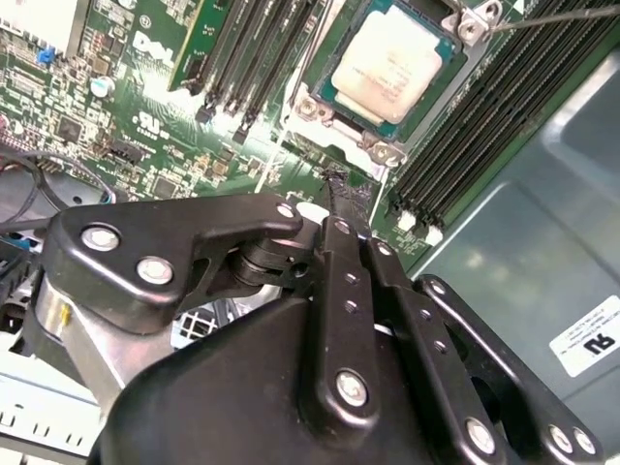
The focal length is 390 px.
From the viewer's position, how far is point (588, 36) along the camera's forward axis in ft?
0.592

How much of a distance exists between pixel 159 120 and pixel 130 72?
0.027 meters

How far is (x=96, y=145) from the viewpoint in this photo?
21.5cm

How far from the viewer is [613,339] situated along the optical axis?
5.15 inches

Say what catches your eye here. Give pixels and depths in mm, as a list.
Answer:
- seated cpu (392, 58): 182 mm

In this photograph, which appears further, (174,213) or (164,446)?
(174,213)

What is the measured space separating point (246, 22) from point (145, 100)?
68 millimetres

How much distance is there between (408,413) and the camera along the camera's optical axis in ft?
0.237

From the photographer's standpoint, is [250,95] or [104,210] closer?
[104,210]

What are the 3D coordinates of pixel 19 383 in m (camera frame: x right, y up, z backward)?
(-0.153, -0.081, -0.202)

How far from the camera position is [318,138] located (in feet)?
0.655

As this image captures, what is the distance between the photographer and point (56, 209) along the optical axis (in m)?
0.225

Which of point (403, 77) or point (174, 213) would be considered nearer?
point (174, 213)

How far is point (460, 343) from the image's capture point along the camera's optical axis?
108mm

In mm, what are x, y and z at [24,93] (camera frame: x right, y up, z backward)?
(-149, 72, -200)

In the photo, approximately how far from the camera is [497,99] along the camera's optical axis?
0.645 feet

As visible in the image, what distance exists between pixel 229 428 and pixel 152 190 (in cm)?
20.2
